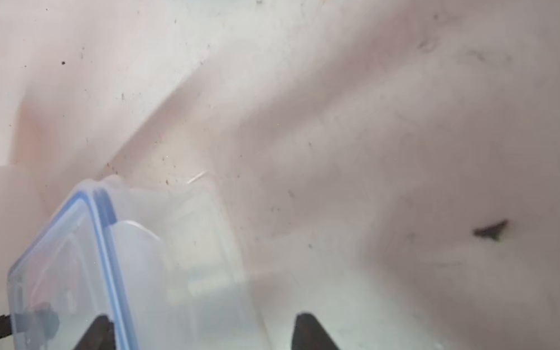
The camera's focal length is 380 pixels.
distance from camera to the spot at pixel x=242, y=244?
1: 6.0 in
2: 3.5 in
1
Of the two, the spot at pixel x=240, y=199 and the spot at pixel x=379, y=185, which is closest to the camera?
1: the spot at pixel x=240, y=199
2: the spot at pixel x=379, y=185
2
Find the depth of the spot at pixel x=422, y=108.
1: 4.2 in
2: 6.5 in
1
What's the range from the camera to the spot at pixel x=539, y=6?
1: 3.5 in
2: 9.0 in
3: 5.6 in
1
How far from the camera would you say the spot at pixel x=545, y=111 is?
1: 3.6 in
2: 1.7 in
3: 0.8 in
1
quick q: the spot at pixel x=502, y=142 under 9 in from the cam?
1: No
2: Yes
2
What is the true 3D distance from the spot at pixel x=539, y=6 to the spot at pixel x=242, y=244?
1: 4.4 in
2: 2.0 in
3: 20.2 in
4: 9.4 in
1
